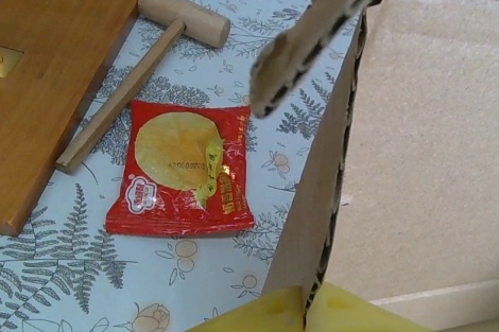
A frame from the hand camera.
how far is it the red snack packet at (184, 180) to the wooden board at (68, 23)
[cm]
15.5 centimetres
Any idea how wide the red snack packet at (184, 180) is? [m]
0.077 metres
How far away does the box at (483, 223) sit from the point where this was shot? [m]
0.177 metres
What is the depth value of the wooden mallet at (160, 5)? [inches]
13.1 inches
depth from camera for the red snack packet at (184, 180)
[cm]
25.6 centimetres
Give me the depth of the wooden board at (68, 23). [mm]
300 millimetres
